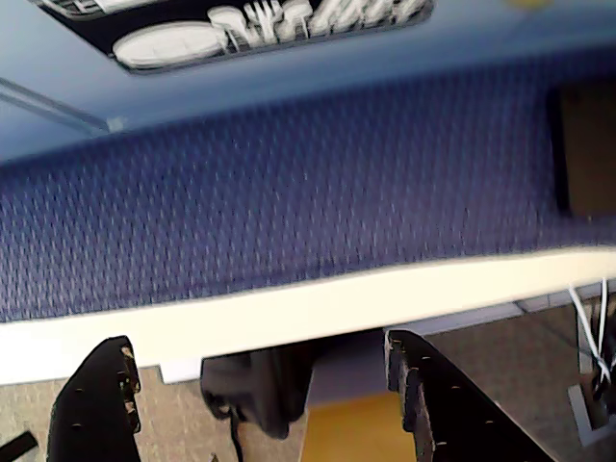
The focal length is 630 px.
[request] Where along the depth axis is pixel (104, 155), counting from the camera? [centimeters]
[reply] I'd estimate 34.7 centimeters.
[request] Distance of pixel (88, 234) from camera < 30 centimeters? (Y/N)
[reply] N
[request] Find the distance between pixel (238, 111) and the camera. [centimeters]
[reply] Approximately 34.4 centimeters.
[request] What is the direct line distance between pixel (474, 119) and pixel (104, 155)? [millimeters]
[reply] Best guess: 206 millimeters.
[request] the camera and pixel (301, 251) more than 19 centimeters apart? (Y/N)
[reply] Y
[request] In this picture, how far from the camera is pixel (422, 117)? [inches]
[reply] 13.6 inches.
